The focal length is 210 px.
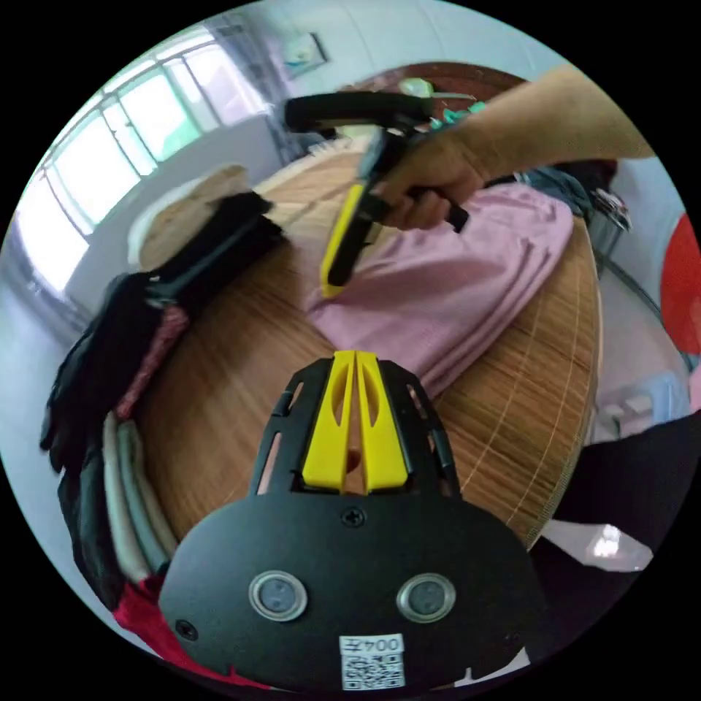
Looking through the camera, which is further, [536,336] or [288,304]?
[288,304]

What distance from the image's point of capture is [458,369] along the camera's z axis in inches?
9.89

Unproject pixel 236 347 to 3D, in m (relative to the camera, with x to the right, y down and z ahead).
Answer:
(-0.246, -0.021, 0.398)

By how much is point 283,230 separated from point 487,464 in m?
0.795

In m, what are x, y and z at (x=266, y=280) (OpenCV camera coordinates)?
(-0.219, -0.198, 0.479)

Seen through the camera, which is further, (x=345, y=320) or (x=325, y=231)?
(x=325, y=231)

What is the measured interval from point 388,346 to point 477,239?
1.019 feet

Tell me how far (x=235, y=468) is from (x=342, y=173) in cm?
124.2

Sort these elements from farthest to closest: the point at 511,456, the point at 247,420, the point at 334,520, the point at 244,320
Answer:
the point at 244,320 > the point at 247,420 > the point at 511,456 > the point at 334,520

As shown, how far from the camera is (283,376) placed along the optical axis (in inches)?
13.14

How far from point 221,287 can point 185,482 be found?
526 millimetres

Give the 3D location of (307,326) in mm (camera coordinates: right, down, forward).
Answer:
(-84, -58, 370)

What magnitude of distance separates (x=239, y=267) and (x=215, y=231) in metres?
0.140

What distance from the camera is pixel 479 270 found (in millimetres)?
291

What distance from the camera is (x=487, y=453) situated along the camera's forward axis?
205 mm

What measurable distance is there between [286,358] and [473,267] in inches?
14.19

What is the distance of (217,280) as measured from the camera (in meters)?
0.500

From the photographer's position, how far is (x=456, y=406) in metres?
0.243

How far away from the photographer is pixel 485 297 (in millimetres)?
268

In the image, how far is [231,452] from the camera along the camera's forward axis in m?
0.295

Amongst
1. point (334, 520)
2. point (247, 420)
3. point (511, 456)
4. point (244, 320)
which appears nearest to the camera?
point (334, 520)

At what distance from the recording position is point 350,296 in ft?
1.099

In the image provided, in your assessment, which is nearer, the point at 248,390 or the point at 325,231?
the point at 248,390
